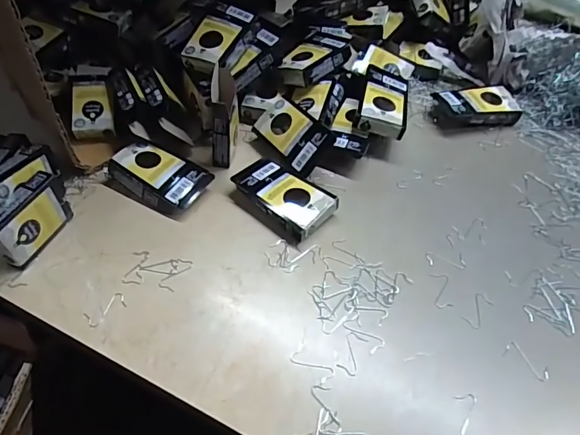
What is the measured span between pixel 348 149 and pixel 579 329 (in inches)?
10.32

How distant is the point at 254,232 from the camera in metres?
0.43

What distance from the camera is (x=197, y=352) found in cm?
35.5

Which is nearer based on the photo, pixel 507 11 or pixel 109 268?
pixel 109 268

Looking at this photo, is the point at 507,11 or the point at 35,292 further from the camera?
the point at 507,11

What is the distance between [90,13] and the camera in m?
0.49

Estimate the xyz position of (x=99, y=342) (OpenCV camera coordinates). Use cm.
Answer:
(-15.5, 10.1, 35.0)

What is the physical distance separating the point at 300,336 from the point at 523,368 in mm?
178

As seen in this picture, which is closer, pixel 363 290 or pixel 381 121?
pixel 363 290

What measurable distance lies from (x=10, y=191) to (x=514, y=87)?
23.65 inches

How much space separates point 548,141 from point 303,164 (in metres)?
0.31

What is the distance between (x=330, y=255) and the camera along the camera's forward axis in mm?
424

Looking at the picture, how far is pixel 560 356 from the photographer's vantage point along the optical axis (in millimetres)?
379

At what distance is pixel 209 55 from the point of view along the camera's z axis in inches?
18.47

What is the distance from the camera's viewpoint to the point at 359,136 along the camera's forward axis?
501 millimetres

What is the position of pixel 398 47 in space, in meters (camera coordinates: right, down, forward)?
(0.143, -0.227, 0.608)

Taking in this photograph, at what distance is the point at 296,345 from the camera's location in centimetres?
36.6

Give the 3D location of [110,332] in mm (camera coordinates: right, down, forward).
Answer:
(-149, 95, 357)

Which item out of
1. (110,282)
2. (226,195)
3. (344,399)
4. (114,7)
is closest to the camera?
(344,399)

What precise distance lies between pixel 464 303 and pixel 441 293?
2.1 centimetres

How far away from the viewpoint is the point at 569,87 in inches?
21.83

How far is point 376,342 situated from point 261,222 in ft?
0.51

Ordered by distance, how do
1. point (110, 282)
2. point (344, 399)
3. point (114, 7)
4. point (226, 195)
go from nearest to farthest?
point (344, 399)
point (110, 282)
point (226, 195)
point (114, 7)
